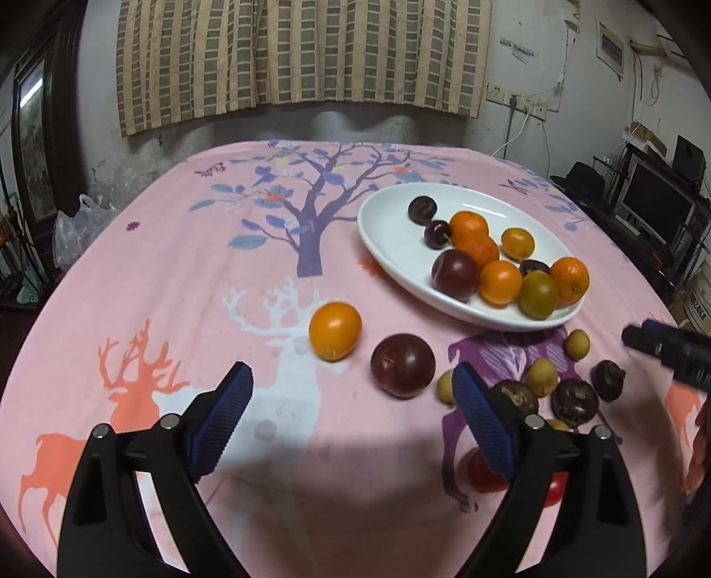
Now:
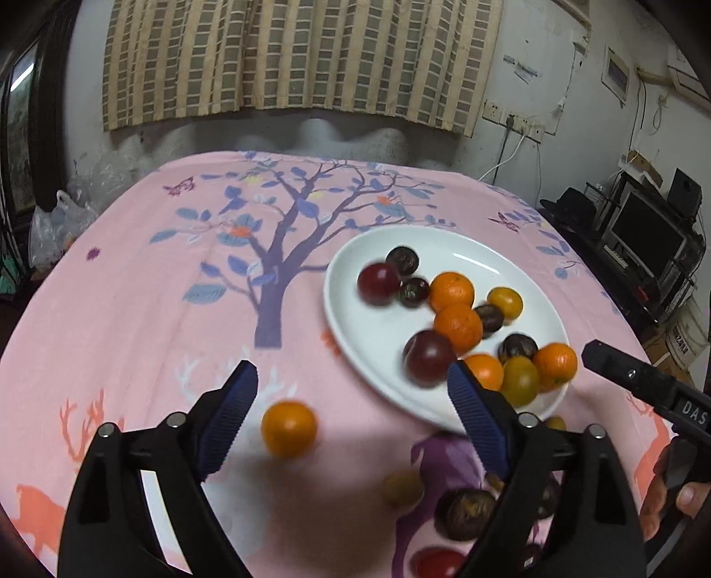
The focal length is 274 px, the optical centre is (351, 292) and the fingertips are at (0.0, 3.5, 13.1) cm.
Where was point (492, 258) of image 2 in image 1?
[503, 208]
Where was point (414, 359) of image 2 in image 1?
[443, 274]
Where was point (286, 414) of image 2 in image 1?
[331, 315]
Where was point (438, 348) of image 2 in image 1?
[462, 263]
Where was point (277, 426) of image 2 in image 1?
[324, 326]
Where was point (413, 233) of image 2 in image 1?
[431, 188]
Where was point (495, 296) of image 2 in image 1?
[508, 236]
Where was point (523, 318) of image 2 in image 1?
[535, 253]
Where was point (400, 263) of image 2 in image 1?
[421, 209]
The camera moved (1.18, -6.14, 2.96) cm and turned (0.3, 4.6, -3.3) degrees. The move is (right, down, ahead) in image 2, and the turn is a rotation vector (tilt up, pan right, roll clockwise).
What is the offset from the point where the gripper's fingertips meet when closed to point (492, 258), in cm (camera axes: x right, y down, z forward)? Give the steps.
Same point in image 1: (503, 208)
Lens distortion: too large to triangulate
Depth by eye ≈ 31.6 cm
Right of the camera ≈ 18.0 cm
Down from the camera ≈ -4.3 cm
From the fingertips = (right, down, depth) − fingertips = (18.0, -4.3, 31.6) − (0.0, 3.5, 13.1) = (18.0, -7.8, 18.5) cm
Between the fingers? no
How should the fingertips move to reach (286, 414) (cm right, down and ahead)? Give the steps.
Same point in image 1: (331, 315)
Lens distortion: too large to triangulate
Depth by eye ≈ 14.6 cm
Right of the camera ≈ -3.9 cm
Down from the camera ≈ 7.1 cm
From the fingertips = (right, down, depth) − fingertips = (-3.9, 7.1, 14.6) − (0.0, 3.5, 13.1) = (-3.9, 3.6, 1.5) cm
Between the fingers? no
